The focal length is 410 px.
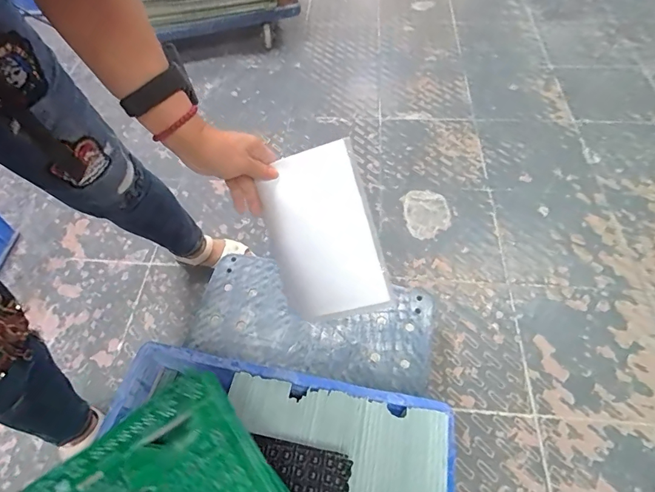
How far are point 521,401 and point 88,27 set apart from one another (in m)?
0.977

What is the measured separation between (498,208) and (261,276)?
71.7 centimetres

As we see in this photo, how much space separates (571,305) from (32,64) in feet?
3.791

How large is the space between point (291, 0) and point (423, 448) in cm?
164.1

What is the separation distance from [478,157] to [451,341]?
0.636 m

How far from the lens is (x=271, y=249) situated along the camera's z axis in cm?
113.1

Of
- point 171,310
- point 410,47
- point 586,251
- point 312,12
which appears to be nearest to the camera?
point 171,310

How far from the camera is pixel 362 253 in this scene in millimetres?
530

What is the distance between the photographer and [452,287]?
1048 millimetres

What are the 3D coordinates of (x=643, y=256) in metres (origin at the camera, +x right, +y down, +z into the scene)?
(0.812, 0.027, 1.106)

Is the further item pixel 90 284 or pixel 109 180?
pixel 90 284

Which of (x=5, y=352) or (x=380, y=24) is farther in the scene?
(x=380, y=24)

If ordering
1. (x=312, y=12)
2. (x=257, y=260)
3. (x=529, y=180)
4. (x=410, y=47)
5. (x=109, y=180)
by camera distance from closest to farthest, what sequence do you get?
(x=109, y=180) → (x=257, y=260) → (x=529, y=180) → (x=410, y=47) → (x=312, y=12)

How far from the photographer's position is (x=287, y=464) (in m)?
0.485

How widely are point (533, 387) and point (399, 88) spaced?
1.088m

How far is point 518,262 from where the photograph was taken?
1086 mm

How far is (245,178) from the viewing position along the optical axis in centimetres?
52.3

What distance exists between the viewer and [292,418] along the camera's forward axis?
0.542m

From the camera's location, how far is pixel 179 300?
3.351ft

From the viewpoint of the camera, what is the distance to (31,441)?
843mm

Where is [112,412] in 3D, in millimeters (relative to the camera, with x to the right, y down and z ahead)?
(-303, 235, 563)

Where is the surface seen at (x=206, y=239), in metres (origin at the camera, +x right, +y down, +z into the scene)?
(-0.313, -0.016, 1.045)

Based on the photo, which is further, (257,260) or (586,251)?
(586,251)
